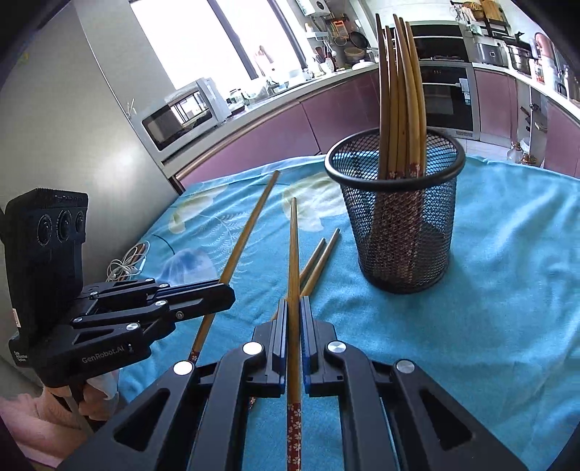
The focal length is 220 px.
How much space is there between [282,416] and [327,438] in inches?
1.40

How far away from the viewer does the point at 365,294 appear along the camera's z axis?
0.163 m

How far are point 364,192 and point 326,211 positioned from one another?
0.148 metres

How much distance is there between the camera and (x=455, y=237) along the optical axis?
0.521 feet

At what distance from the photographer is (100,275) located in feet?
1.417

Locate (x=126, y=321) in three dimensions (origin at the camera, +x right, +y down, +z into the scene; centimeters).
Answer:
(-9.1, 3.9, 9.4)

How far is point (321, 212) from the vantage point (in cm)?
25.6

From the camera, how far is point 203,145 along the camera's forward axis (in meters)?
0.683

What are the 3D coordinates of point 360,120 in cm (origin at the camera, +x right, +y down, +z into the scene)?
(51.4, -96.3, 138.5)

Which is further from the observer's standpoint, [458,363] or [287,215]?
[287,215]

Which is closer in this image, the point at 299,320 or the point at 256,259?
the point at 299,320

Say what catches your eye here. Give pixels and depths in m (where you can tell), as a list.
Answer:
- microwave (181,112): 0.715 m
- white cable (125,265)
- black mesh cup (402,217)
- blue floral cloth (508,290)

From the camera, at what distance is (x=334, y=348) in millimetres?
79

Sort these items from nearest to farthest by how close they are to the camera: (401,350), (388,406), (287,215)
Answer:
(388,406), (401,350), (287,215)

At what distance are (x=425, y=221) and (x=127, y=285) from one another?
21.3cm

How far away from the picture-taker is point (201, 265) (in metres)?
0.279

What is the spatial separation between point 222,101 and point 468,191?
1029 millimetres

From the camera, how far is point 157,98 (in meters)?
0.866
